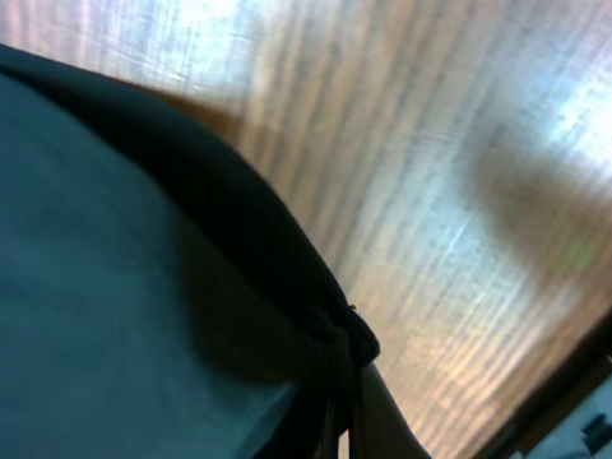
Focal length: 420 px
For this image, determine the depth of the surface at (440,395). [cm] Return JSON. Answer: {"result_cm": 23.3}
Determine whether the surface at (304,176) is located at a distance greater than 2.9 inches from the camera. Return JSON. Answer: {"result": true}
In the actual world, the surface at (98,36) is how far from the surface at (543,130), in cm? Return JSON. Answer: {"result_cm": 17.2}
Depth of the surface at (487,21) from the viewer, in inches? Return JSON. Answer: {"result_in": 5.5}
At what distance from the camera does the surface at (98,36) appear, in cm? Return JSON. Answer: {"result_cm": 15.4}
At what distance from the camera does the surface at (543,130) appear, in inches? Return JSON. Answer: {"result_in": 6.2}
